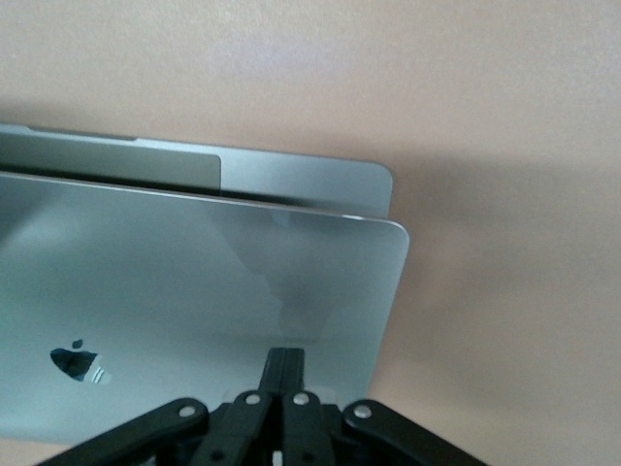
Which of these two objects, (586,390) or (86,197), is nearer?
(86,197)

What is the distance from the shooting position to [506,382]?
22.9cm

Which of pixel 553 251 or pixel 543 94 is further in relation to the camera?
pixel 553 251

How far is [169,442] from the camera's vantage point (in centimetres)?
9.9

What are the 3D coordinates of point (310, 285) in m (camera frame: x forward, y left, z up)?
(0.182, 0.001, -0.025)

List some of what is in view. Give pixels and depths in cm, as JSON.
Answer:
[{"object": "dark apple logo", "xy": [76, 361], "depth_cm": 21.2}, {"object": "lid", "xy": [194, 291], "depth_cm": 18.6}]

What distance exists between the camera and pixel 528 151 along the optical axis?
182 mm

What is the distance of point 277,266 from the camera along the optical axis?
7.02 inches

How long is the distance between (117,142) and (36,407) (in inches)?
6.99

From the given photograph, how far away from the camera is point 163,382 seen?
0.21m

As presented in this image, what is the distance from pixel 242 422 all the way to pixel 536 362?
0.643 ft

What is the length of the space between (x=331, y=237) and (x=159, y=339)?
0.362 feet

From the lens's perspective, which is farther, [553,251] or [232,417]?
[553,251]

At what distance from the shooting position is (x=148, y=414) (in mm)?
109

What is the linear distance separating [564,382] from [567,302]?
57 millimetres

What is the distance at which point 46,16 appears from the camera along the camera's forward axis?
0.560 feet

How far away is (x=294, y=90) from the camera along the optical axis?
0.18 metres

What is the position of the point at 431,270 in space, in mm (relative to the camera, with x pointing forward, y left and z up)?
(205, -65, -20)
